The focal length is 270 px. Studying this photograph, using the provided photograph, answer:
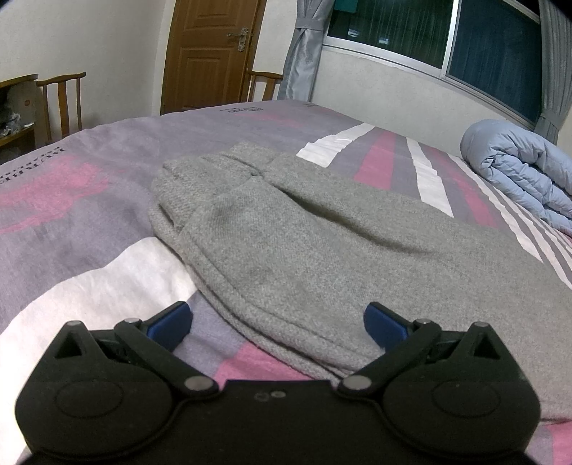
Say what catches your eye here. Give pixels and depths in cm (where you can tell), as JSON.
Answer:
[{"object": "window", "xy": [483, 38]}, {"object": "rolled light-blue quilt", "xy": [527, 171]}, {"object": "bed cover", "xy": [87, 215], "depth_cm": 16.7}, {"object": "door", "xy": [213, 49], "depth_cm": 153.6}]

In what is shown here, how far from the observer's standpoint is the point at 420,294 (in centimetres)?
15.2

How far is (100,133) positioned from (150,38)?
197.8 cm

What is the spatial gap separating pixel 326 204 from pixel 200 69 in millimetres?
1968

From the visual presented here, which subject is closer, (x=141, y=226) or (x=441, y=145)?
(x=141, y=226)

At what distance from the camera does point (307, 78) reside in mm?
1417

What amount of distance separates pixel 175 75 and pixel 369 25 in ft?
4.789

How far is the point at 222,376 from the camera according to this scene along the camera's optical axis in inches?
3.83

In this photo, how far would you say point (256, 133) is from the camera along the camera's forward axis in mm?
449

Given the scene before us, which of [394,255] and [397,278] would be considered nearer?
[397,278]

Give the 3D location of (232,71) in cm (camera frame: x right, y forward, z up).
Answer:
(-35.7, 157.9, 110.8)

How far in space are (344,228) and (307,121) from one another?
58.2cm

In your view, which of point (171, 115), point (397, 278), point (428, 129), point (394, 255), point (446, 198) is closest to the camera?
point (397, 278)

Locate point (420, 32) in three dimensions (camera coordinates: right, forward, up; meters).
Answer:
(0.853, 1.174, 1.271)

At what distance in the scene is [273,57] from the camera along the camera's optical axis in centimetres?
147.6

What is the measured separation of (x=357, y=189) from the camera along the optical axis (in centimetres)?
25.7

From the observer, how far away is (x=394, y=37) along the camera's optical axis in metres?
1.251

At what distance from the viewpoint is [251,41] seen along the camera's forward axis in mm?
1454
